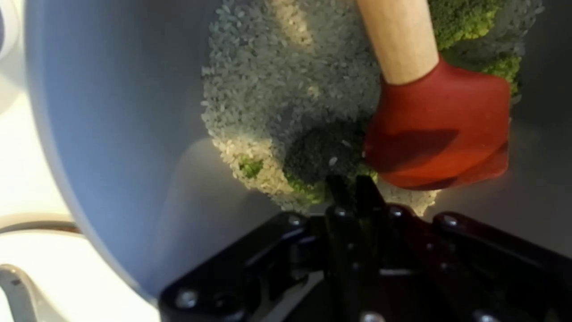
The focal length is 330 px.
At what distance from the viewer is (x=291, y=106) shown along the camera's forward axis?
17.9 cm

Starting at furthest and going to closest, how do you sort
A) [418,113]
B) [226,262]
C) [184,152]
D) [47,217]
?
[47,217] > [184,152] > [418,113] > [226,262]

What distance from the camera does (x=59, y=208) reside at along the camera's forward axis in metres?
0.228

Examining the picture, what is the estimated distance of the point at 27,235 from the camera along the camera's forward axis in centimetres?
22.3

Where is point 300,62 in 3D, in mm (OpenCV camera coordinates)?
(6, -51, 170)

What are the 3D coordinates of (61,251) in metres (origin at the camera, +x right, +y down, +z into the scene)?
(-0.159, 0.062, 0.229)

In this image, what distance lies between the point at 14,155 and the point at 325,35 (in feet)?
0.679

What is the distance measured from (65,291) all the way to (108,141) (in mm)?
214

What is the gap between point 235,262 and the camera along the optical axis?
3.82 inches

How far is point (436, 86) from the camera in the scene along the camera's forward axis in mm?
119

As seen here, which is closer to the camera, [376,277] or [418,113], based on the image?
[376,277]

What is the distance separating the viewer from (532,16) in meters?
0.160

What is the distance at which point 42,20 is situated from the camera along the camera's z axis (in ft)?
0.218

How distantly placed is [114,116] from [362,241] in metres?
0.085

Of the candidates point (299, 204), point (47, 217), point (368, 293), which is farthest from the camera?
point (47, 217)

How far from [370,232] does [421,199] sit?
0.078m

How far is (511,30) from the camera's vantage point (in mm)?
166

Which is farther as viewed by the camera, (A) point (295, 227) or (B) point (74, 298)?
(B) point (74, 298)

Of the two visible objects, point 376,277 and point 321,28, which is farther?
point 321,28

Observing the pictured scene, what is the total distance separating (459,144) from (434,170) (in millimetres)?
15

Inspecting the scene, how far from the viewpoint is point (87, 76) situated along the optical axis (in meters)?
0.084

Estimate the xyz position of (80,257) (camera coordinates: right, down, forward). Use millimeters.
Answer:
(-148, 68, 233)
